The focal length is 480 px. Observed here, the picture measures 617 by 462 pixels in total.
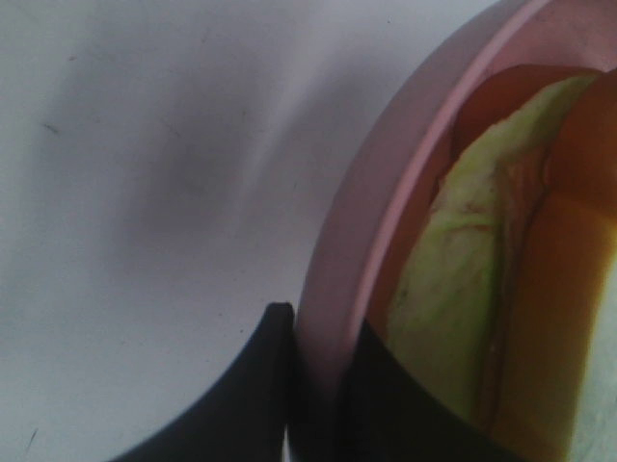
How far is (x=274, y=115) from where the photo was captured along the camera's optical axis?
223mm

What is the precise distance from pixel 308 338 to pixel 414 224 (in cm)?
4.3

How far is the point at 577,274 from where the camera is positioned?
0.10m

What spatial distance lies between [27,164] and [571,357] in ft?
0.58

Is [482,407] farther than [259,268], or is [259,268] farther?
[259,268]

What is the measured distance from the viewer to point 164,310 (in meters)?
0.21

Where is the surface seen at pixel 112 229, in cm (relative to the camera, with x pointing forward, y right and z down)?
(19.2, -7.8, 0.7)

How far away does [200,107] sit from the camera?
204 millimetres

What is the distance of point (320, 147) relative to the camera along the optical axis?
24.0cm

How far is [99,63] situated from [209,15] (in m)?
0.05

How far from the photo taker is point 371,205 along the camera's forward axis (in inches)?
3.33

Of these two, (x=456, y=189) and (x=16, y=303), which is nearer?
(x=456, y=189)

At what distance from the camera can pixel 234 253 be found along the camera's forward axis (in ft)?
0.73

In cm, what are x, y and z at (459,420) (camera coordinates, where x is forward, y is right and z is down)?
(7.0, 2.2, 3.0)

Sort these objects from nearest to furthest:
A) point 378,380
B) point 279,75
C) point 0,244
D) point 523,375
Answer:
point 378,380 < point 523,375 < point 0,244 < point 279,75

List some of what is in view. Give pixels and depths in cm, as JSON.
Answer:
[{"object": "sandwich", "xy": [453, 290], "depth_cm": 12.0}, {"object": "pink dish", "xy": [386, 221], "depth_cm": 8.1}]

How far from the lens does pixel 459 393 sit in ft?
0.41

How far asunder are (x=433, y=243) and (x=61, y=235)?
0.14 metres
